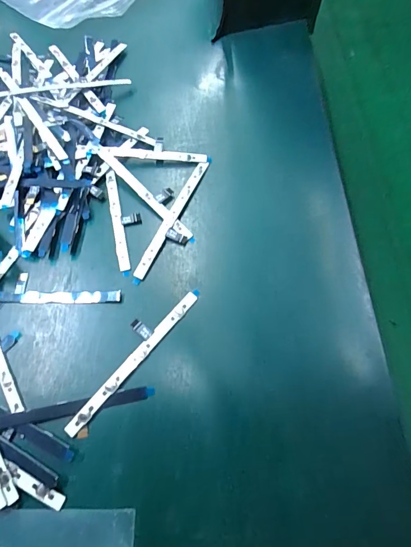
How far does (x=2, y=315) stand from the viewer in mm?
123

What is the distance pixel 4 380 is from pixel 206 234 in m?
0.09

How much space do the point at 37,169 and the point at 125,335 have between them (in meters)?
0.08

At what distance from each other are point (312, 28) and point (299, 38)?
1.1 cm

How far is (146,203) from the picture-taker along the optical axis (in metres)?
0.14

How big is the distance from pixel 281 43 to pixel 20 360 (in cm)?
18.1

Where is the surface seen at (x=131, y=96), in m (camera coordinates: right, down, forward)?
(-0.037, -0.088, 0.167)

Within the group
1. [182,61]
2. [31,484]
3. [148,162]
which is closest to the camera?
[31,484]

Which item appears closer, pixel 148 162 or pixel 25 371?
pixel 25 371

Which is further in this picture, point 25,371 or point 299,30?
point 299,30

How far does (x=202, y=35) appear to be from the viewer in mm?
174

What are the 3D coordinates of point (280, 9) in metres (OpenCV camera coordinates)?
(0.037, -0.128, 0.163)

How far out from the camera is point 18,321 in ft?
0.40

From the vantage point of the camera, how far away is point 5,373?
113 millimetres

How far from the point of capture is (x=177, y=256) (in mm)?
129

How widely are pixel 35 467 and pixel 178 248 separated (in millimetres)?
85

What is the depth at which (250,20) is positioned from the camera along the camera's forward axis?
166 millimetres

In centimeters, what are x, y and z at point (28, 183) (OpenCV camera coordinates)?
(-7.1, -3.6, 13.4)

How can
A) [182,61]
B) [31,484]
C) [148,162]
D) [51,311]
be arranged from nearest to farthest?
1. [31,484]
2. [51,311]
3. [148,162]
4. [182,61]

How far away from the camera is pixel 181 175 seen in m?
0.14

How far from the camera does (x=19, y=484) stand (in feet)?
0.33

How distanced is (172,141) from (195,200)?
0.116 ft

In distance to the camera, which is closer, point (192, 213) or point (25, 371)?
point (25, 371)
